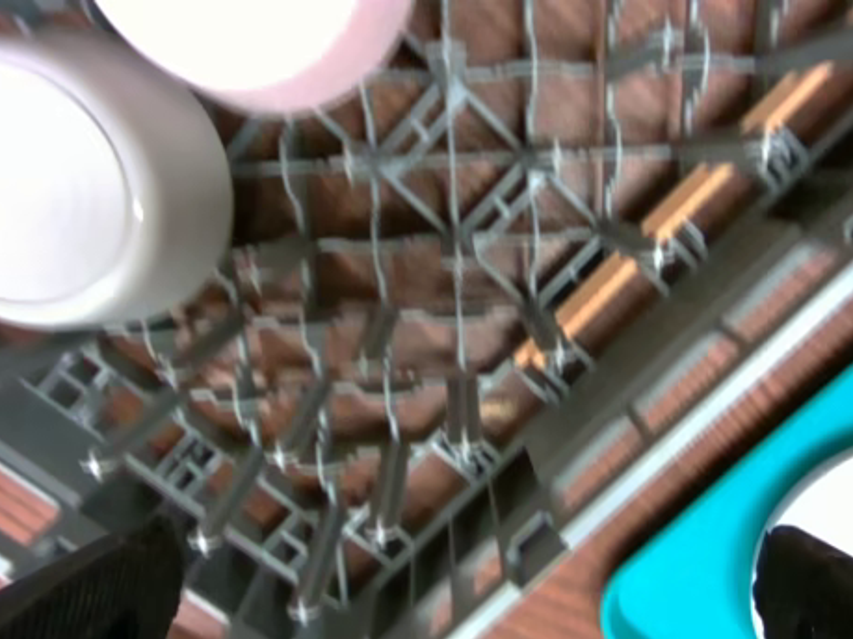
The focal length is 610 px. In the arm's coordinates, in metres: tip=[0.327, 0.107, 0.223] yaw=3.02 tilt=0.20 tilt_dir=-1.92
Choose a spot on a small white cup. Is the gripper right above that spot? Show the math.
Small white cup: at (54, 175)
Going straight down, the gripper lands at: (451, 291)
Offset right in the image ≈ -0.132 m
Offset up in the image ≈ 0.057 m
Image right, in the arm's axes = (cos(yaw), sin(yaw)) = (cos(3.02), sin(3.02)) = (-0.993, 0.121)
Image up, in the arm's axes = (-sin(yaw), cos(yaw)) = (-0.121, -0.993)
Move = offset right * image right + offset up * image up = -0.132 * (-0.993, 0.121) + 0.057 * (-0.121, -0.993) = (0.124, -0.073) m
Goal = tip + move = (0.327, 0.107) + (0.124, -0.073) = (0.451, 0.034) m
Distance to move = sqrt(0.124^2 + (-0.073)^2) = 0.144 m
Lined up (within 0.02 m)? 0.144 >= 0.02, so no
